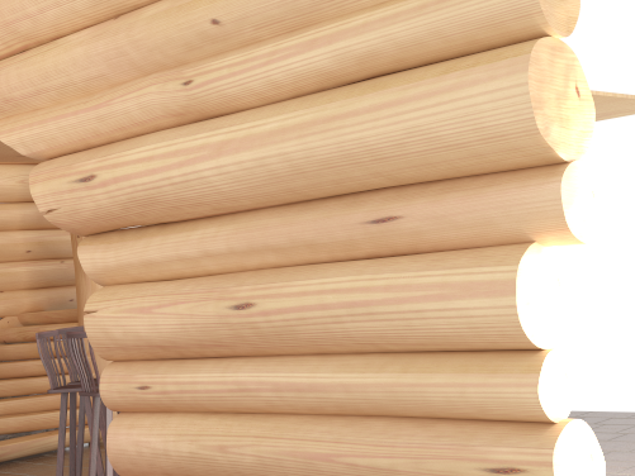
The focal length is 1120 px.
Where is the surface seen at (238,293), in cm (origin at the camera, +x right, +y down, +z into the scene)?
(-40, 28, 576)

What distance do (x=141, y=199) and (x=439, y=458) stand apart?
2.29m

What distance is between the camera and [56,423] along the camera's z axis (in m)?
11.5

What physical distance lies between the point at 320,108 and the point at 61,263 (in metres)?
8.47

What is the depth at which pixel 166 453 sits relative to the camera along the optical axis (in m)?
6.13

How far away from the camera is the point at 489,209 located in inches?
192

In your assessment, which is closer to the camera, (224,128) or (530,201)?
(530,201)

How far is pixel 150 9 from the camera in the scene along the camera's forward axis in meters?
6.22

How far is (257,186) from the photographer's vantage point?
5638 millimetres

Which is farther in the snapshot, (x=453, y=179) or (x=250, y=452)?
(x=250, y=452)

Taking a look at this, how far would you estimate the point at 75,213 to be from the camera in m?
6.61

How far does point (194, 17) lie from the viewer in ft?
19.3

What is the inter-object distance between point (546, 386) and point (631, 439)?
16.7 ft

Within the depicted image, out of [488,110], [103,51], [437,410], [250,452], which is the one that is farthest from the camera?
[103,51]

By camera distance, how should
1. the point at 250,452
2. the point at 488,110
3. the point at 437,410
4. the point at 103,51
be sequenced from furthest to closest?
the point at 103,51, the point at 250,452, the point at 437,410, the point at 488,110

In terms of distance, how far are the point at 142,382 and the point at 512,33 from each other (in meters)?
2.87

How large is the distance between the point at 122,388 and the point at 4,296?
6.61 m

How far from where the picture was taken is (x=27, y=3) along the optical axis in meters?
6.89

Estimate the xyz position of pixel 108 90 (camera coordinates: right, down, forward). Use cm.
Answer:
(-122, -86, 653)

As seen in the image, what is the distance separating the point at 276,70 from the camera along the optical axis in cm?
558

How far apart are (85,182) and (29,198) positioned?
22.3 ft

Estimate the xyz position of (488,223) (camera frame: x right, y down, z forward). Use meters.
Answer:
(0.73, -0.06, 4.90)
